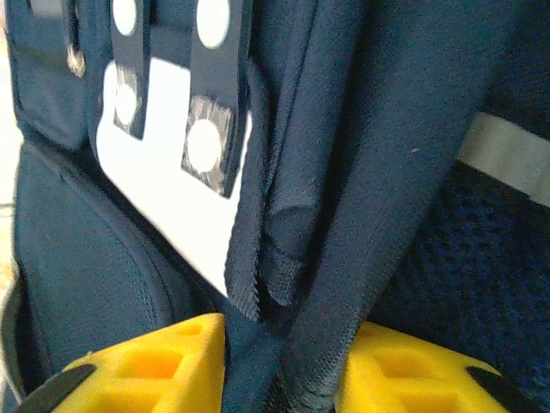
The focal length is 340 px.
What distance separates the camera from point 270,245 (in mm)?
77

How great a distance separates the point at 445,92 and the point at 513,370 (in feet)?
0.194

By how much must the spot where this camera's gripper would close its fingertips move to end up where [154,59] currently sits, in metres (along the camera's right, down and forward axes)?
(-0.043, -0.085, 0.022)

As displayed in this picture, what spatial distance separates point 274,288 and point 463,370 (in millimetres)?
41

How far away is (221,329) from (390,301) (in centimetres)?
4.2

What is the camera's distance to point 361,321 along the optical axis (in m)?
0.065

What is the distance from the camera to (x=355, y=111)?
0.064 metres

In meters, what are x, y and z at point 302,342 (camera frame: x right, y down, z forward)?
(0.005, 0.031, 0.073)

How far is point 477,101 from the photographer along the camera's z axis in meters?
0.053

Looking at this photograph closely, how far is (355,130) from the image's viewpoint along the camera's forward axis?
2.53 inches

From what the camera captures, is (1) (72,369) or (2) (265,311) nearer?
(1) (72,369)

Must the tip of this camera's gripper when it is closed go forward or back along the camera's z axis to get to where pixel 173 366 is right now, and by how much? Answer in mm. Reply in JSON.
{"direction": "back", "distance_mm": 23}

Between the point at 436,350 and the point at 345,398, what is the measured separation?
0.071ft

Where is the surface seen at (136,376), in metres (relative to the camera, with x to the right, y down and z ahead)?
(-0.029, 0.036, 0.069)

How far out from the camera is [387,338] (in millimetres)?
74

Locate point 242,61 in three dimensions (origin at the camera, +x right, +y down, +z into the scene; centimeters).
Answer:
(-0.9, -3.4, 8.0)

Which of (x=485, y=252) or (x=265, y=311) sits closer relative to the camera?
(x=485, y=252)

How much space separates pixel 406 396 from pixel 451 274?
26 millimetres

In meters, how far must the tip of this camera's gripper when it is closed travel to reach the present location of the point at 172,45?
0.095

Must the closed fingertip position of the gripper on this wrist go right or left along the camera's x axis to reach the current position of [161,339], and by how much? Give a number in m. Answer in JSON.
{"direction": "left", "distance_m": 0.026}

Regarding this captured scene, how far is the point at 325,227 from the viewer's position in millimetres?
72

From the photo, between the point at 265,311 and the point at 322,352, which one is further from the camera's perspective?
the point at 265,311

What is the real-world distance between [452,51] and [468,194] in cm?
2.8

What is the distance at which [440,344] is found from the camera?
7.7 cm

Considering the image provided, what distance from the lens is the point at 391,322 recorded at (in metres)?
0.078
